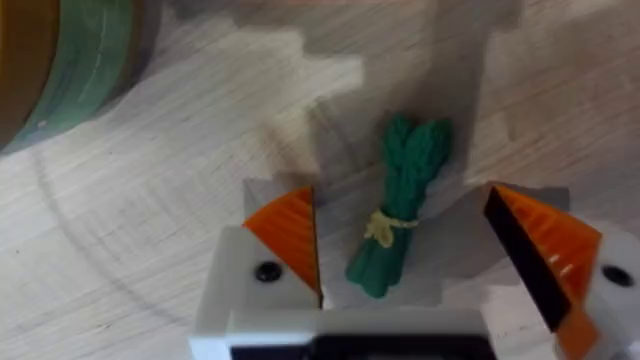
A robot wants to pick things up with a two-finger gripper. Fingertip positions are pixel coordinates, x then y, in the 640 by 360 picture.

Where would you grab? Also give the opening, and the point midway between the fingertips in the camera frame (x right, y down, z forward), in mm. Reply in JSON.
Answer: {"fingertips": [[355, 194], [434, 211]], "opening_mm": 44, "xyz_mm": [42, 10, 195]}

